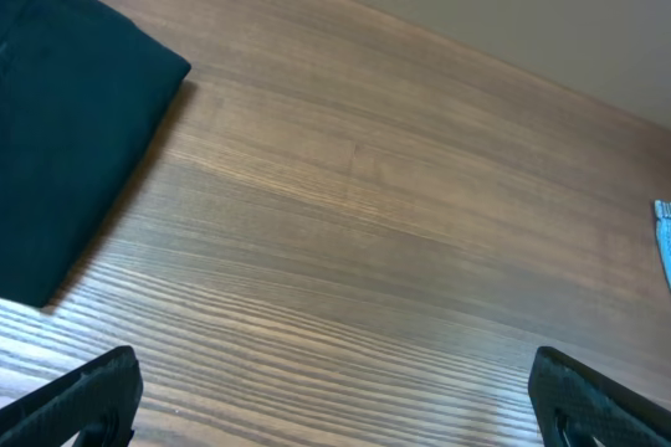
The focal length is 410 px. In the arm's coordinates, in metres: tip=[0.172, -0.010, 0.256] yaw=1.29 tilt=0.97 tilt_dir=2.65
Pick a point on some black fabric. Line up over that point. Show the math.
Black fabric: pixel (60, 80)
Going straight down, the gripper lands at: (236, 414)
Error right in the image: about -0.196 m
Error up in the image: about 0.271 m
Image right, in the arm's axes = (cos(yaw), sin(yaw)) = (cos(1.29), sin(1.29)) = (0.277, 0.961)
Image up, in the arm's axes = (-sin(yaw), cos(yaw)) = (-0.961, 0.277)
Move = error right * image right + error up * image up = -0.196 * (0.277, 0.961) + 0.271 * (-0.961, 0.277) = (-0.315, -0.113) m
Goal = tip + move = (0.172, -0.010) + (-0.315, -0.113) = (-0.143, -0.123) m
Distance to move = sqrt((-0.315)^2 + (-0.113)^2) = 0.335 m
Lined up to begin with (within 0.02 m)? 0.335 >= 0.02, so no
